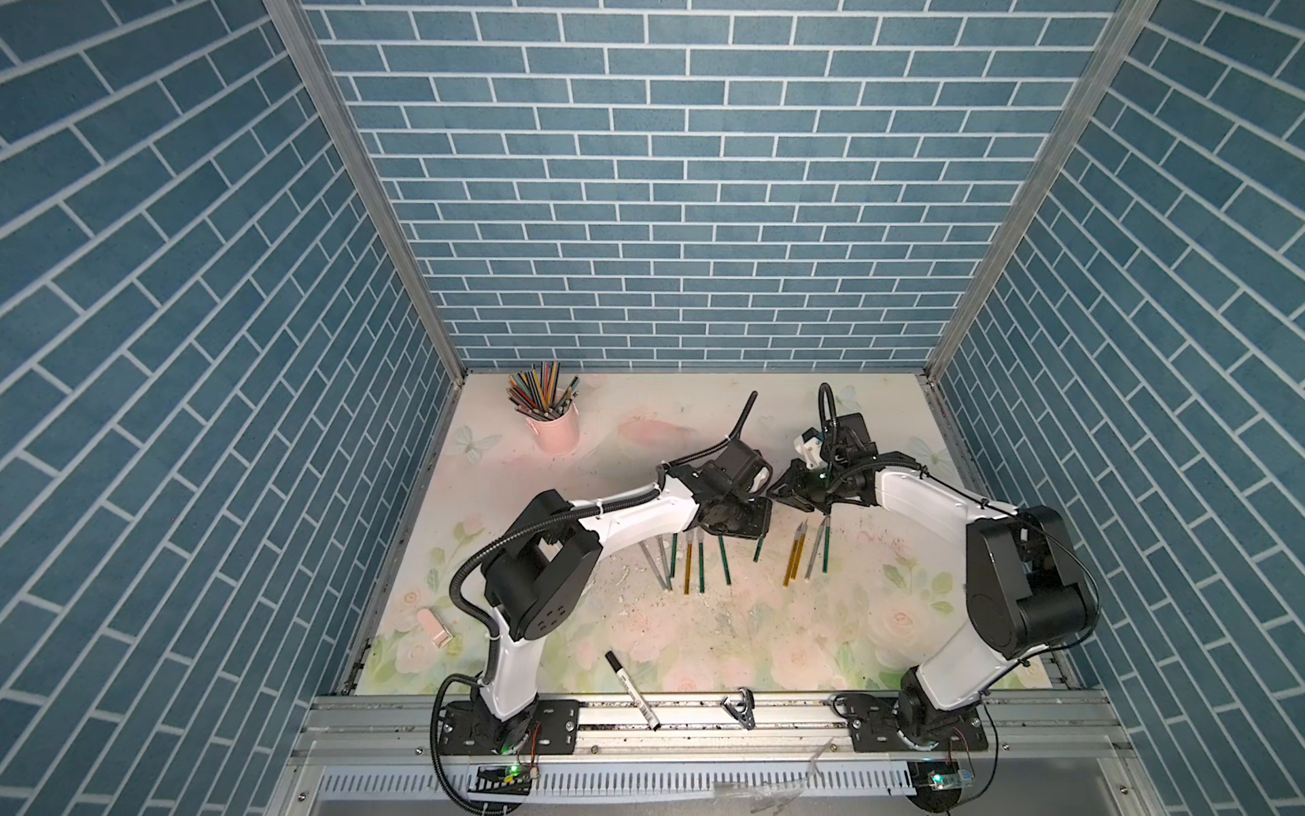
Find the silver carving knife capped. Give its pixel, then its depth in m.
(815, 553), 0.933 m
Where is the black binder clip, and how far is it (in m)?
(743, 712), 0.760 m
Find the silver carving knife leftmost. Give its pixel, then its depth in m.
(659, 561), 0.924 m
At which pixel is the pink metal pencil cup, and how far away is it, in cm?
(561, 436), 103.4 cm
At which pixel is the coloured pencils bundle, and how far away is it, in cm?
(533, 392), 100.3 cm
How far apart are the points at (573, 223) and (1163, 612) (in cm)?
111.9
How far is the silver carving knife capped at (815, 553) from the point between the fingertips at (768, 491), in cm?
14.6
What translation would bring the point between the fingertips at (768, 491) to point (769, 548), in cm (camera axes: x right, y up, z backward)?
0.4, -10.9, -1.4
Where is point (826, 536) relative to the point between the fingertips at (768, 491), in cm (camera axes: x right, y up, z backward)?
11.7, -8.9, -2.7
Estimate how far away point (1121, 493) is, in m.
0.747
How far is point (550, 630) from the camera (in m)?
0.518
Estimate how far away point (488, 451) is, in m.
1.085
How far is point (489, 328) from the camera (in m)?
1.176
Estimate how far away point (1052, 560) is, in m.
0.487
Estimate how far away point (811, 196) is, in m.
0.933
